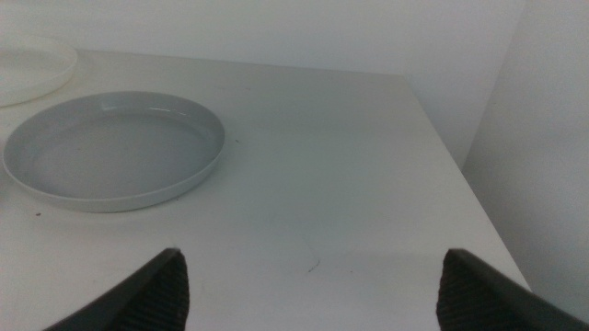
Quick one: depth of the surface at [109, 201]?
318 millimeters
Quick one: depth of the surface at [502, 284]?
93 millimeters
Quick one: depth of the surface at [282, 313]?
270 millimeters
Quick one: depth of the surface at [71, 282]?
276 millimeters
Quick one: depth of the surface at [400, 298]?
288 millimeters
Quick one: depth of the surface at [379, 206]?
369 millimeters
